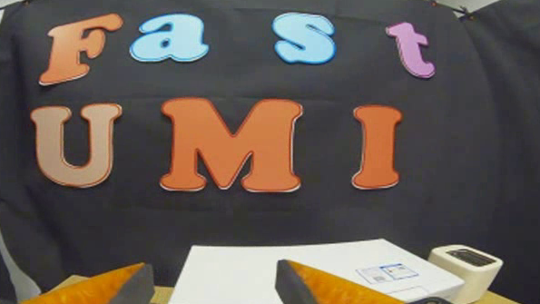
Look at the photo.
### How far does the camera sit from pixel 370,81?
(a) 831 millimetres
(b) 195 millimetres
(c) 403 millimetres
a

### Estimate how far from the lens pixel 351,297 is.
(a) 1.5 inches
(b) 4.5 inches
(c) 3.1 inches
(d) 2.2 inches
b

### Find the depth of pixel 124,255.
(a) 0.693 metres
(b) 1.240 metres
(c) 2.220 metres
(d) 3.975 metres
a

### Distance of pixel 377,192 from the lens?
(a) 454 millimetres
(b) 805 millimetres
b

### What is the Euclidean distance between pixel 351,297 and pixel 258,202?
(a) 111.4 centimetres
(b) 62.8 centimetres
b

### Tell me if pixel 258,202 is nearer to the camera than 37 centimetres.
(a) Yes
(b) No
b

